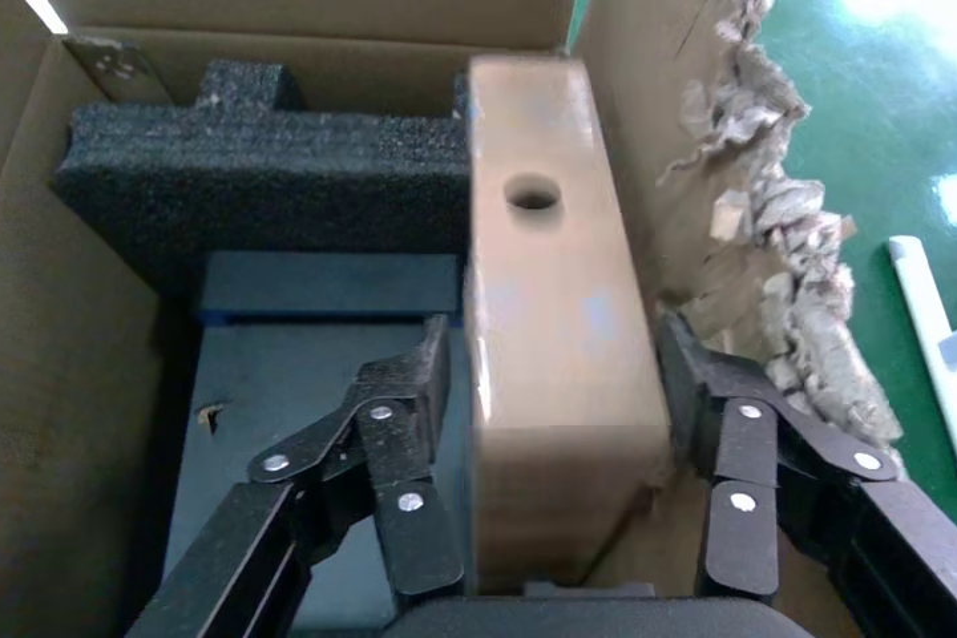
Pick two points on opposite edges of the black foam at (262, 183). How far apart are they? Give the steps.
True size ~ 10.9 cm
Edge pixels: (245, 63), (273, 251)
Apparent size = sqrt((273 - 245)**2 + (251 - 63)**2) = 190 px
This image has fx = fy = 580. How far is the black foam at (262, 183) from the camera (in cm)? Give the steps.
Depth = focal length * true size / apparent size = 580 * 10.9 / 190 = 33.3 cm
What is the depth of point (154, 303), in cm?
39.0
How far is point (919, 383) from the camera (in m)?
1.230
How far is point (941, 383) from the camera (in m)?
1.175
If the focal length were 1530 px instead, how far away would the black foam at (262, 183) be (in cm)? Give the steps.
Depth = focal length * true size / apparent size = 1530 * 10.9 / 190 = 87.8 cm
